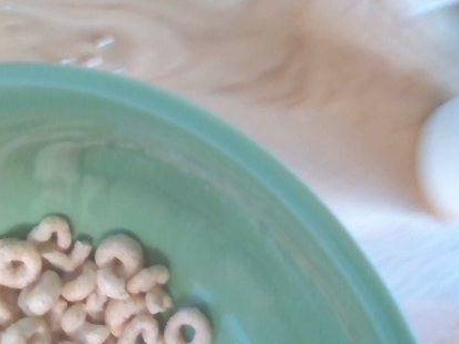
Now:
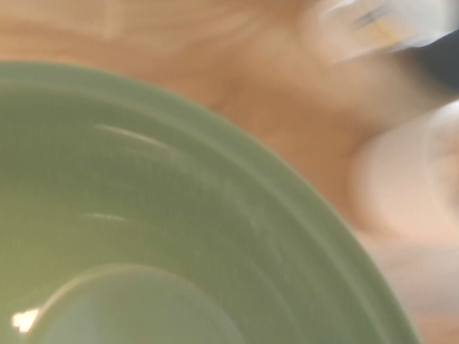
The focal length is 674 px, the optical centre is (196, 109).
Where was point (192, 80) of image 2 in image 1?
[258, 35]
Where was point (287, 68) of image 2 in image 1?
[361, 20]
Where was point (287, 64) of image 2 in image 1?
[361, 15]
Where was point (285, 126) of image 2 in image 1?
[360, 85]
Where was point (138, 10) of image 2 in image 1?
out of view
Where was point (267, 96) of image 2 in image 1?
[340, 51]
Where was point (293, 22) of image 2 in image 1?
out of view
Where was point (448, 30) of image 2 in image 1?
out of view
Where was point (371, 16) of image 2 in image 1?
out of view
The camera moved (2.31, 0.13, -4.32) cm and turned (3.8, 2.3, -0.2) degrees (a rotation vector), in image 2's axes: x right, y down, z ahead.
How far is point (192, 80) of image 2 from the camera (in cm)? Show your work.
In image 1: (258, 35)
Lens distortion: small
Without the rotation = (258, 35) rotated by (-3.8, -2.3, 0.2) degrees = (231, 80)
Shift in x = 231 - 192 = 39 px
Pixels from centre = 231 - 196 = 35 px
Depth = (focal length * move right - pixels from centre * move ahead) / shift = (674 * 2.31 - 35 * (-4.32)) / 39 = (1556.94 - (-151.2)) / 39 = 1708.14 / 39 = 43.8 cm
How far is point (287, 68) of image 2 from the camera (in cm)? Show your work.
In image 1: (361, 20)
Lens distortion: small
Without the rotation = (361, 20) rotated by (-3.8, -2.3, 0.2) degrees = (332, 66)
Shift in x = 332 - 287 = 45 px
Pixels from centre = 332 - 196 = 136 px
Depth = (focal length * move right - pixels from centre * move ahead) / shift = (674 * 2.31 - 136 * (-4.32)) / 45 = (1556.94 - (-587.52)) / 45 = 2144.46 / 45 = 47.7 cm
